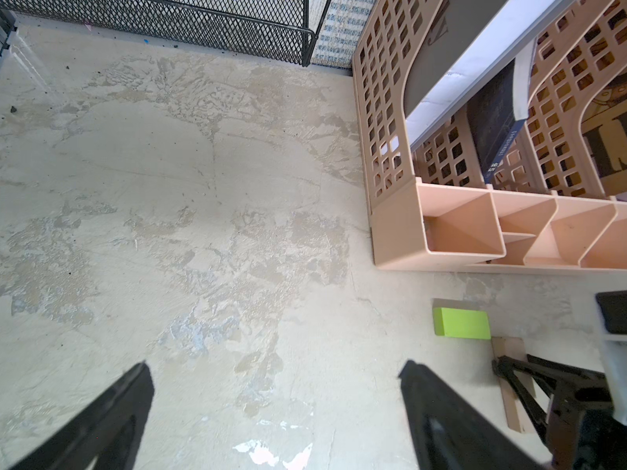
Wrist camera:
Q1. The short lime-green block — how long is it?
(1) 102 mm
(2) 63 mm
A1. (2) 63 mm

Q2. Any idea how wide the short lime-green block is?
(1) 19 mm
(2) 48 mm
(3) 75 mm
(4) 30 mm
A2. (4) 30 mm

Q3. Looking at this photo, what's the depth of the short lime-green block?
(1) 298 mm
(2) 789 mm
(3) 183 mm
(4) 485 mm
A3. (1) 298 mm

